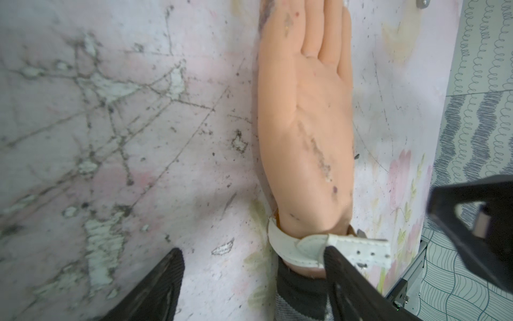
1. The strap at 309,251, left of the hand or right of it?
right
